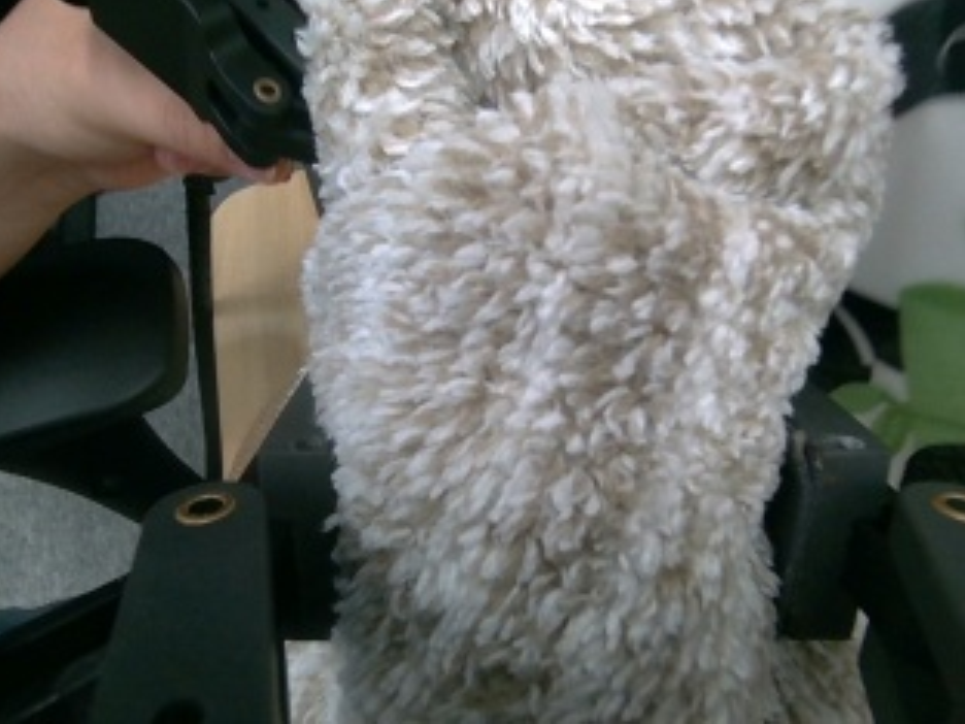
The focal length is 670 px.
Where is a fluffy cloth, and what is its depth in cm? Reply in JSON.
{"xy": [604, 140], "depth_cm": 6.4}
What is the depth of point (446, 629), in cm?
6.7
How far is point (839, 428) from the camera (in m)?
0.075
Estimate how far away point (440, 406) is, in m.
0.067
